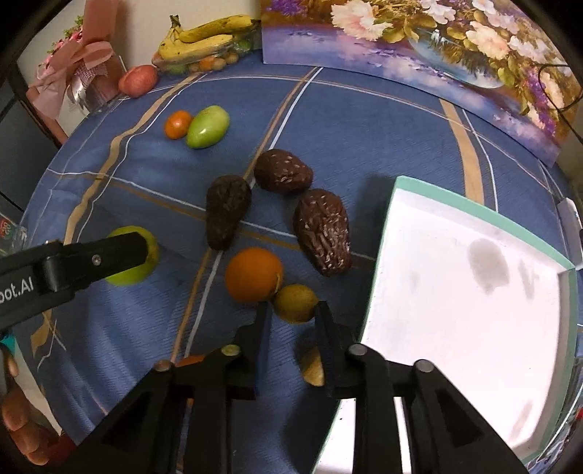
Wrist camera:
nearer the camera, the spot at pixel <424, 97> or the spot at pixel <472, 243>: the spot at pixel <472, 243>
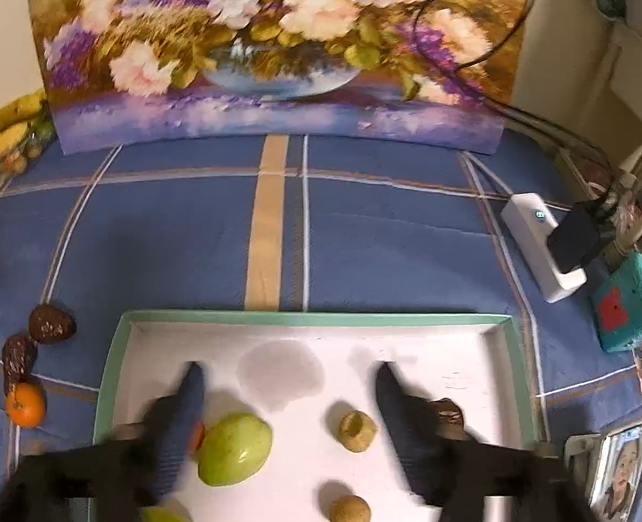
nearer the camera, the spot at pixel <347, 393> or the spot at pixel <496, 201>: the spot at pixel <347, 393>
